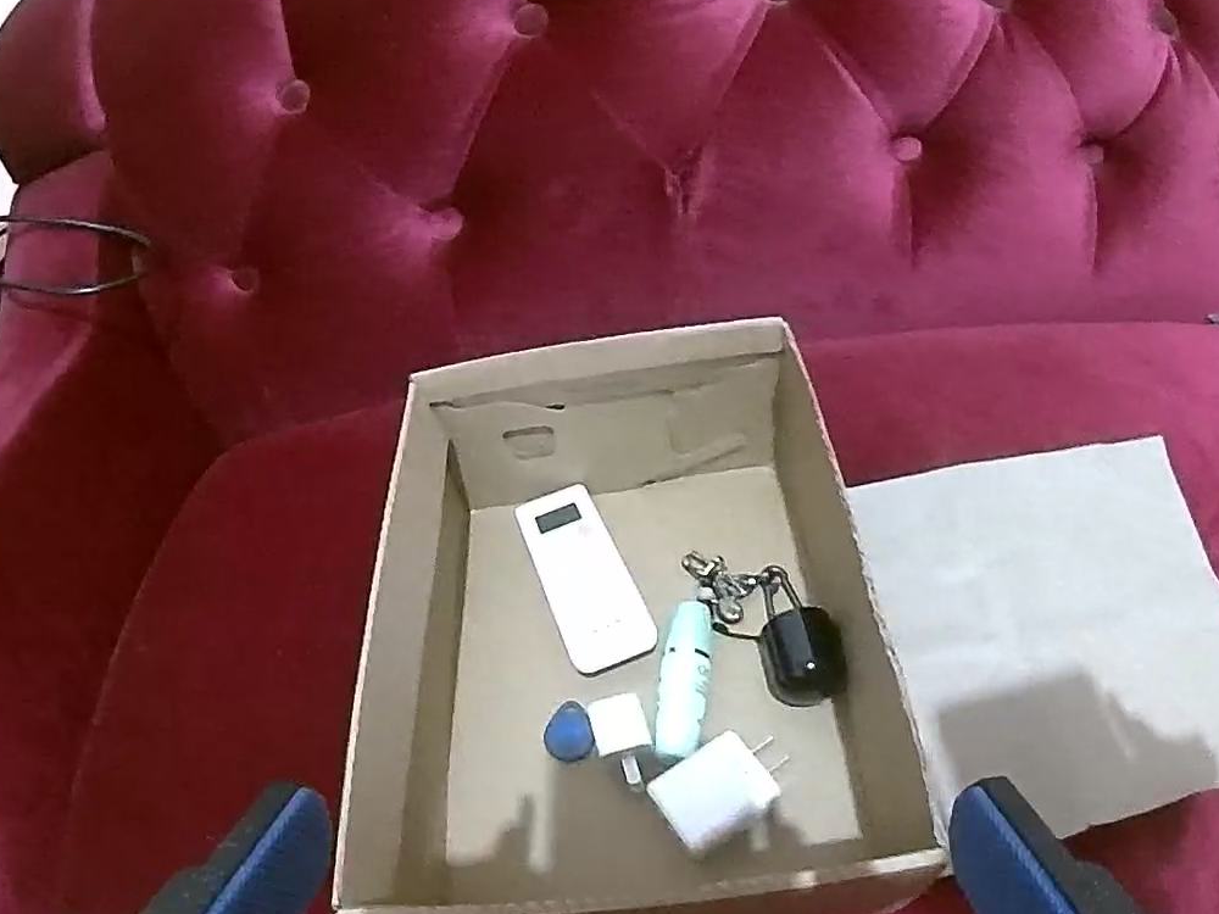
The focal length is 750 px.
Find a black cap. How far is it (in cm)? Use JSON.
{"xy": [802, 652], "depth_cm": 35.9}
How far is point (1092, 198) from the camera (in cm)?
48.4
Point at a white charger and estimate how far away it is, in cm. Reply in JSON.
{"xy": [717, 792], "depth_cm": 33.0}
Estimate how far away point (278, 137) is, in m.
0.463
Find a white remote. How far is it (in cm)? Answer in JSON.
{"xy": [586, 591], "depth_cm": 41.1}
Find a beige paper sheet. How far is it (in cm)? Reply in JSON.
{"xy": [1037, 607], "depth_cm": 38.7}
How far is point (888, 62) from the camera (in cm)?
43.0
